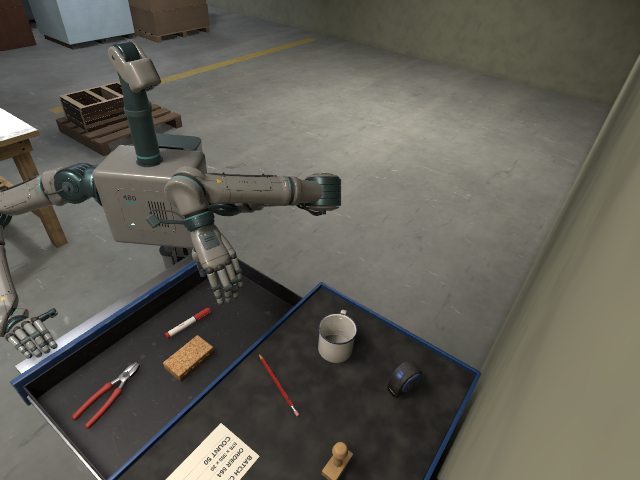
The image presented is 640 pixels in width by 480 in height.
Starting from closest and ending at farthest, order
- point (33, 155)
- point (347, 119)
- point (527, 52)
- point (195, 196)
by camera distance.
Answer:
point (195, 196), point (33, 155), point (347, 119), point (527, 52)

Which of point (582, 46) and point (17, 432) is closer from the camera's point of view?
point (17, 432)

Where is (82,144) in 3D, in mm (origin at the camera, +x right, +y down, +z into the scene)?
(-2097, -843, 3649)

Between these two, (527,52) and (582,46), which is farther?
(527,52)

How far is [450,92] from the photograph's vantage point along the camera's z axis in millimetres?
5270

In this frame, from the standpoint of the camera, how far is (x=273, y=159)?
3.65m

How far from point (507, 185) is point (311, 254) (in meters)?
1.95

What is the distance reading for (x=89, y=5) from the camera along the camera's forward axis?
5.59m

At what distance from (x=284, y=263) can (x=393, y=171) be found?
151.5 cm

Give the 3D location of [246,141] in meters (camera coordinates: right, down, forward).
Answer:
(-0.690, -0.925, 3.882)

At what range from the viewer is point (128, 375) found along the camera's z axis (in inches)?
39.59

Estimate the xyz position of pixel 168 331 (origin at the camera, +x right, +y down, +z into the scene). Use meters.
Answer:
(-0.407, 0.246, 1.110)

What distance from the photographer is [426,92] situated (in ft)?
17.11

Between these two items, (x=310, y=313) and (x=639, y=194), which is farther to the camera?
(x=310, y=313)

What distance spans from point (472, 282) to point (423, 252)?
371mm

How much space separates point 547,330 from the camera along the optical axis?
10.62 inches

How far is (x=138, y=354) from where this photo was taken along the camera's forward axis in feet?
3.50

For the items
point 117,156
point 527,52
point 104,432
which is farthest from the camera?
point 527,52

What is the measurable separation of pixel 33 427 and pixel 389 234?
222.2 cm

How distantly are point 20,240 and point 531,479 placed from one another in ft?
10.47

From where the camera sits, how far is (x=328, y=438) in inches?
32.36

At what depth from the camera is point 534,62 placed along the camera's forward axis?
18.098 ft

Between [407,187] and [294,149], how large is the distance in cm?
111.3
